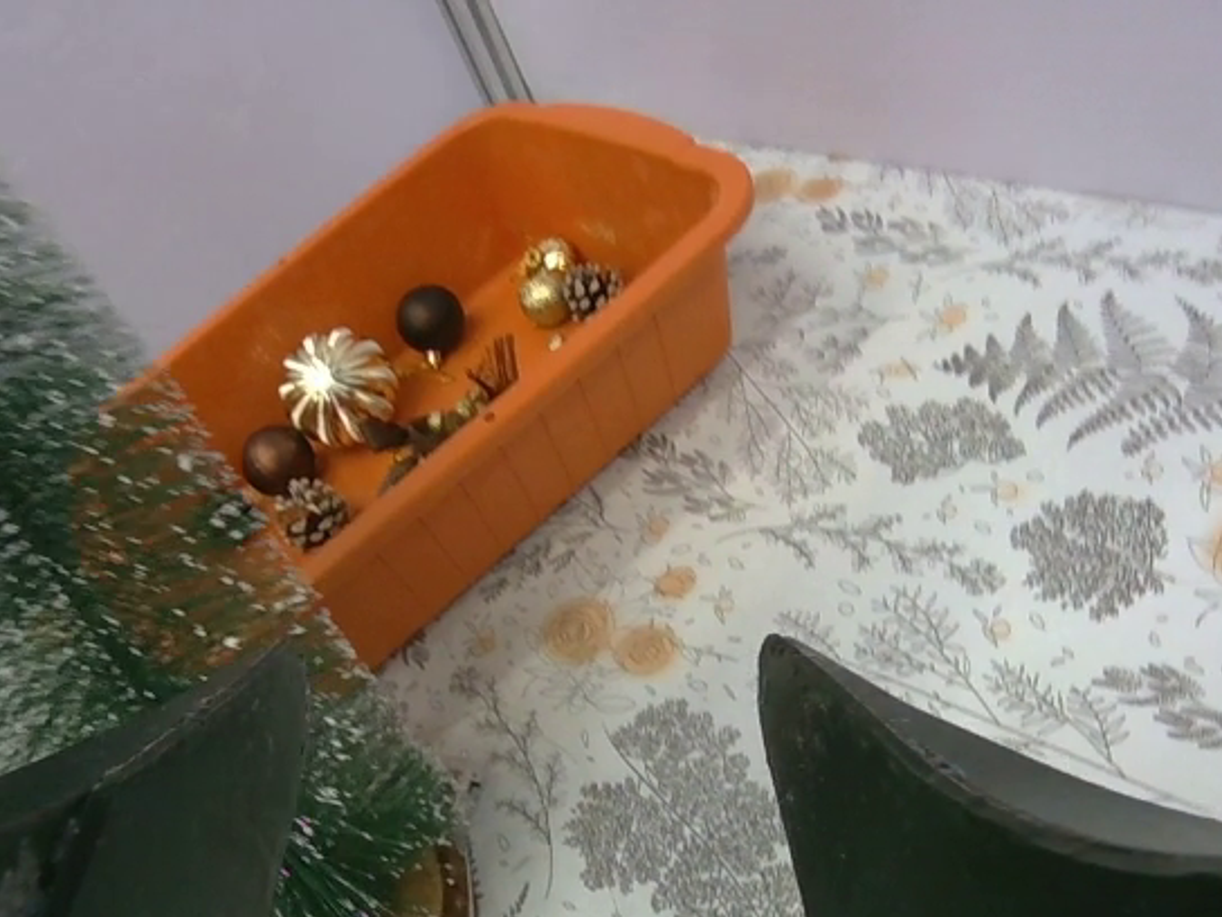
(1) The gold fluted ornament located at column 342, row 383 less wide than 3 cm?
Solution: No
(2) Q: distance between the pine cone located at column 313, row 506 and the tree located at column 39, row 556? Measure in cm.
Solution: 29.7
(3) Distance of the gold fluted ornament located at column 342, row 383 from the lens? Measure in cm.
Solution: 54.8
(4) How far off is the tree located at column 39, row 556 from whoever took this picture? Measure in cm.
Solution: 22.2
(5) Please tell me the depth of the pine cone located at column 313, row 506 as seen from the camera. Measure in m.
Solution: 0.518
